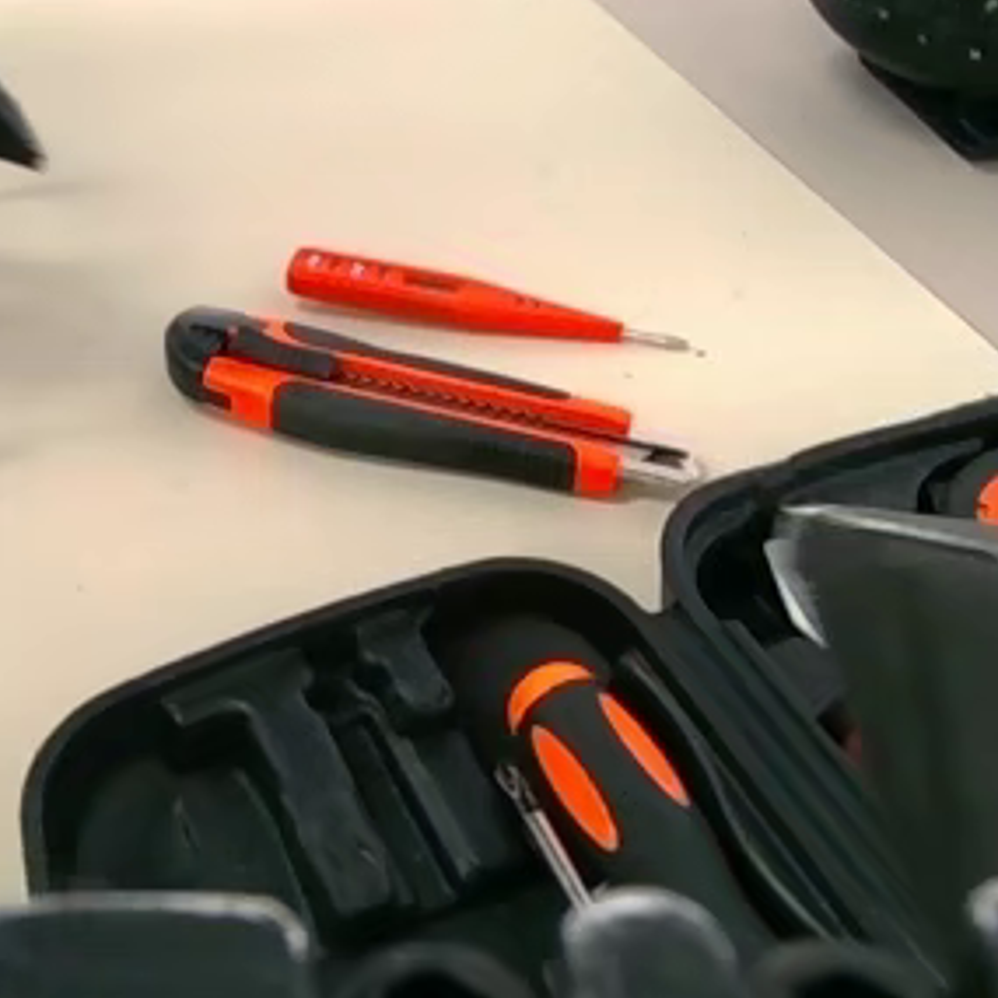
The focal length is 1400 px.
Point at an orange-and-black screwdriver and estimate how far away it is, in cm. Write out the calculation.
Pixel: (548, 712)
Opposite edges: (558, 830), (666, 752)
Apparent size = sqrt((666 - 558)**2 + (830 - 752)**2) = 133 px
Actual size ~ 2.7 cm
Depth = focal length * actual size / apparent size = 1400 * 2.7 / 133 = 28.4 cm
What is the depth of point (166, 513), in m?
0.373
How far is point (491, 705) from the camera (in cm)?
29.9
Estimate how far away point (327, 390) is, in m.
0.385
